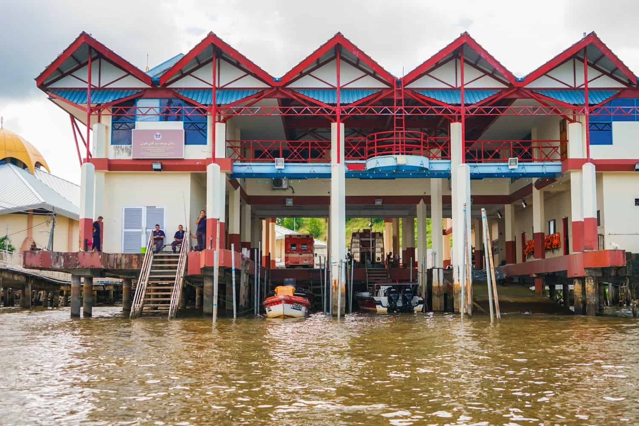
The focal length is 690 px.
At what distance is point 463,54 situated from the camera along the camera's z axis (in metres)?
31.0

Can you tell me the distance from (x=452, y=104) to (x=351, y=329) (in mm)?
13200

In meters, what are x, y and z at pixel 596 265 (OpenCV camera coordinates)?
(11.43, 2.16, 28.55)

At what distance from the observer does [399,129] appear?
3906 centimetres

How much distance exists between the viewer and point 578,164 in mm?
30938

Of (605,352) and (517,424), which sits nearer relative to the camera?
(517,424)

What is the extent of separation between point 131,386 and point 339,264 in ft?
57.7

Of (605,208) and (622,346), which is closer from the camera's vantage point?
(622,346)

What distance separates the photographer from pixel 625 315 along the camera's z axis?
30.1 metres

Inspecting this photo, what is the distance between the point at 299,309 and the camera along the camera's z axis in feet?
98.6

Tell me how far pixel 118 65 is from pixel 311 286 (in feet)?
52.4

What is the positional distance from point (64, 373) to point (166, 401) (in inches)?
144

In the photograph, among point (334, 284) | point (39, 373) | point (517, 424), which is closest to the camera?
point (517, 424)

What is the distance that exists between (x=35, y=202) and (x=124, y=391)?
1614 inches

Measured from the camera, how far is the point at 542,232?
121ft

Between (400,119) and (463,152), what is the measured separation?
6.04m

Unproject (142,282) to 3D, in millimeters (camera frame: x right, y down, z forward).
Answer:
(-7061, 2779, 27562)

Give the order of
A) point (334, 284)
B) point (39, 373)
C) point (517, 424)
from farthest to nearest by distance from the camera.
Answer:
point (334, 284), point (39, 373), point (517, 424)

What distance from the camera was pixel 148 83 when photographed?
3156 centimetres

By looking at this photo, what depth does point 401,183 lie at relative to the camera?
1588 inches

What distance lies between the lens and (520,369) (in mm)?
13820

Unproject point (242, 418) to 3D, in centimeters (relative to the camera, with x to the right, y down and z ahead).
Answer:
(-109, 291, 979)
